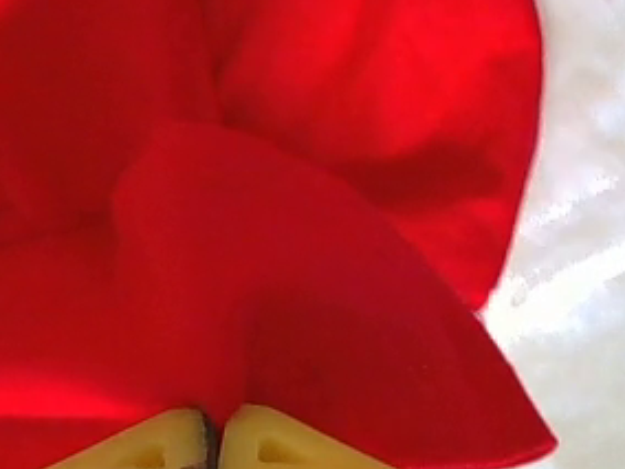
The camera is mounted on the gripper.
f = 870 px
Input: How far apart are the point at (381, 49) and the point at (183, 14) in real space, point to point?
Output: approximately 52 millimeters
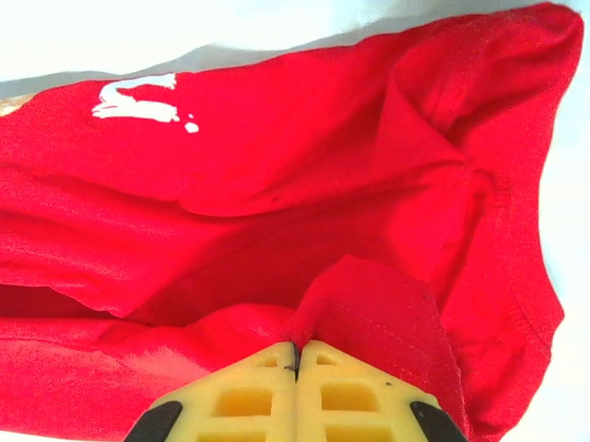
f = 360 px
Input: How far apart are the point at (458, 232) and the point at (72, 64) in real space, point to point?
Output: approximately 230 millimeters
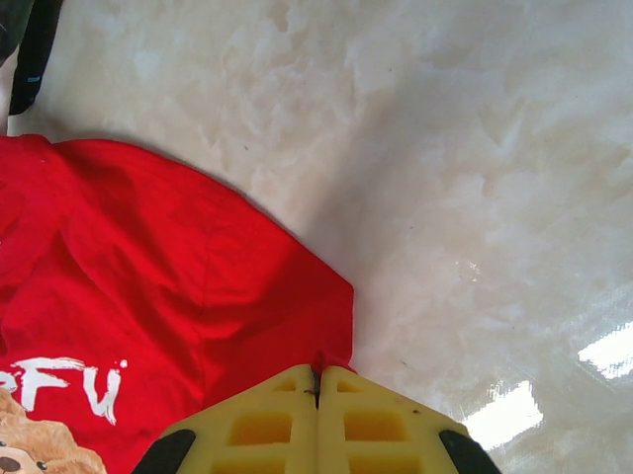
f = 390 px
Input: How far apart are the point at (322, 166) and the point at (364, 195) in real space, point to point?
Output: approximately 25 millimeters
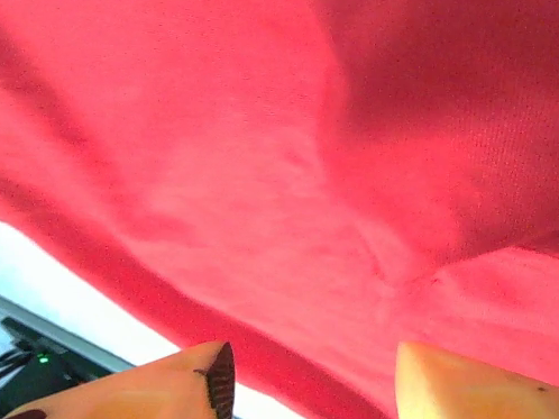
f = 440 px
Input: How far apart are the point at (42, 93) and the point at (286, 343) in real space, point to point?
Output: approximately 146 millimeters
